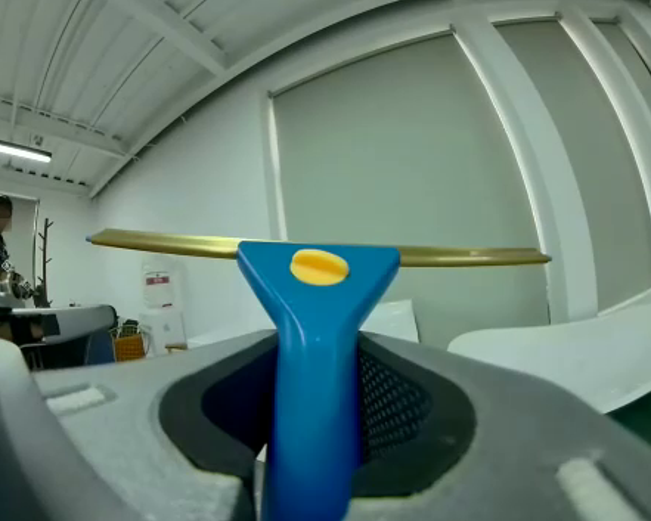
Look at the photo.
### Which of the spot at x=386, y=98 and the spot at x=205, y=270 is at the greater distance from the camera?
The spot at x=205, y=270

### Taking 0.7 m as the threshold, is the spot at x=471, y=326 beyond it from the camera? Write 1 for yes and 0 for no.
1

### Give an estimate of the distance between the spot at x=360, y=36 and the spot at x=471, y=326. I need it in m.
~2.01 m

### Please compare the spot at x=449, y=279 and the spot at x=248, y=313 and say which is nearer to the camera.
The spot at x=449, y=279

### Estimate the true distance between the spot at x=244, y=70 and the spot at x=449, y=279. I need it in m.
~2.11 m

